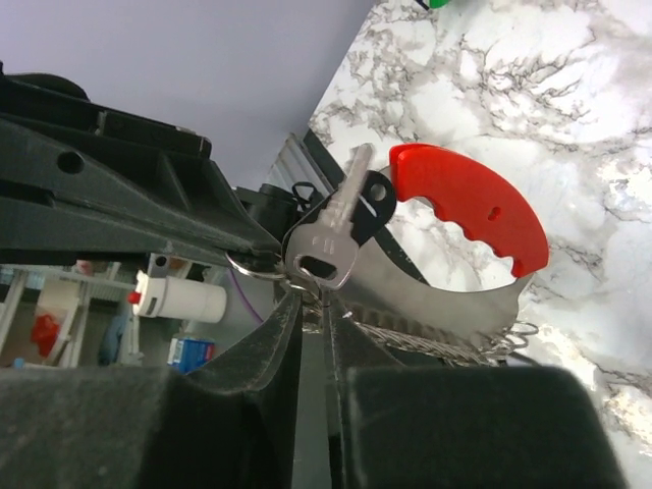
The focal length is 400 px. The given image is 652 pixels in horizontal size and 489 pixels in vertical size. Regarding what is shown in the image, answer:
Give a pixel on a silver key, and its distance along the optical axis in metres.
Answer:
[331, 239], 0.142 metres

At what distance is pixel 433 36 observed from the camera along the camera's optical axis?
49.4 cm

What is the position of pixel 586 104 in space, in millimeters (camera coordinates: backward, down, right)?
(-317, -114, 207)

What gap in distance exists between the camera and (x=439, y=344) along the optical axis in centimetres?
18.7

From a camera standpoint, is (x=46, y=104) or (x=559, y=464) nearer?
(x=559, y=464)

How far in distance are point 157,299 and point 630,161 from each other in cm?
70.4

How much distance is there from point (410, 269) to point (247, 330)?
1.135ft

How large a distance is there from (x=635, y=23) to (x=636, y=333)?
234mm

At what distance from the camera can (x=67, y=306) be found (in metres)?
2.269

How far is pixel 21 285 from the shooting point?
7.299 feet

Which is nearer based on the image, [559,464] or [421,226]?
[559,464]

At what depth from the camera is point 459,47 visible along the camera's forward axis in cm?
45.1

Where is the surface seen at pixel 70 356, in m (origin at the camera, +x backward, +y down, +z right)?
(-2.155, 0.596, -1.405)

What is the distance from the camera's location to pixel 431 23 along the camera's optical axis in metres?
0.502

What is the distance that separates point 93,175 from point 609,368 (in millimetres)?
314

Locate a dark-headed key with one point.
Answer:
(377,199)

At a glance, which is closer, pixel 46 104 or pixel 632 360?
pixel 46 104

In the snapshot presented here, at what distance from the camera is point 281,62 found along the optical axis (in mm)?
675

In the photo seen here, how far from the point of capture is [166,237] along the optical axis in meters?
0.146
